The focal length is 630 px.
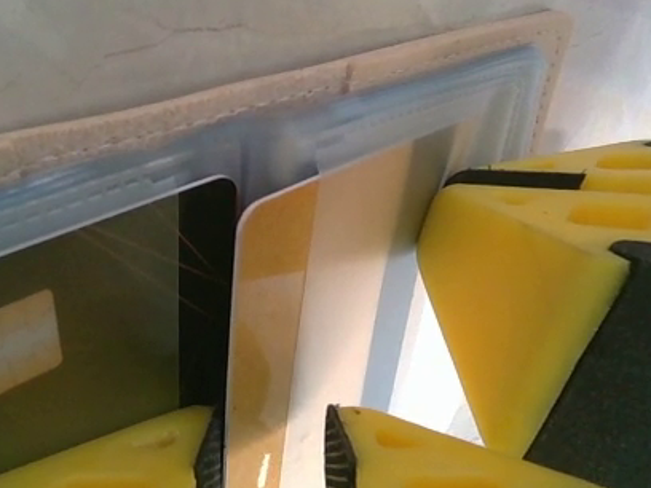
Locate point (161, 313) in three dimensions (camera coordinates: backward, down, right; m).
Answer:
(-0.079, 0.009, -0.021)

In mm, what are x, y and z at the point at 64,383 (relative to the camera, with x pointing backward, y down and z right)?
(-75, 17, -32)

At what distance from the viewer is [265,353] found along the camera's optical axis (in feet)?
0.31

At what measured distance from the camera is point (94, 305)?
0.07 m

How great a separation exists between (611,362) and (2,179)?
71mm

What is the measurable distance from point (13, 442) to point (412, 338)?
8.5cm

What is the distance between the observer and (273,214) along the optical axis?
8.1cm

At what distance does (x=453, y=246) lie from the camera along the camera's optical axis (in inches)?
4.05

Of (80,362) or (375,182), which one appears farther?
(375,182)

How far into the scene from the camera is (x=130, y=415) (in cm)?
8.5

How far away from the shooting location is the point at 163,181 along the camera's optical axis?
0.07m

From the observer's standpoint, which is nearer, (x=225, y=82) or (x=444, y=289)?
(x=225, y=82)

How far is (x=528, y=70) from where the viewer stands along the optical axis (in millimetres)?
118

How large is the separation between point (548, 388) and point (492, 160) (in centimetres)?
5.5

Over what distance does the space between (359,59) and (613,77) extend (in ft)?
0.29

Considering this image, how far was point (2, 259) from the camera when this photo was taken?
6.1 cm

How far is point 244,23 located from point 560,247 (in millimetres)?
46

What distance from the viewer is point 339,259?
0.320 feet

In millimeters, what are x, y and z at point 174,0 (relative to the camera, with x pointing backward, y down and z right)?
(-62, -25, -16)

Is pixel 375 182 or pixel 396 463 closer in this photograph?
pixel 396 463

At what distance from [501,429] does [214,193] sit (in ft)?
0.17
